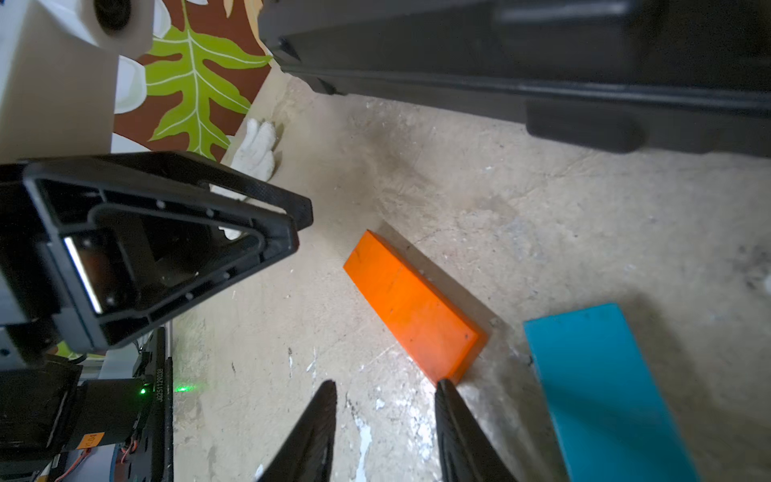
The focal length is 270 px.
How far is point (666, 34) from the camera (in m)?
0.061
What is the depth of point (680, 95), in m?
0.069
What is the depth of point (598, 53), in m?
0.072
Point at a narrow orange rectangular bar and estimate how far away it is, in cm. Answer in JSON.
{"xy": [443, 340], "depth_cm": 11.7}
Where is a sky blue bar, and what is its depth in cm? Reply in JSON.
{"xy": [619, 439], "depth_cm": 7.8}
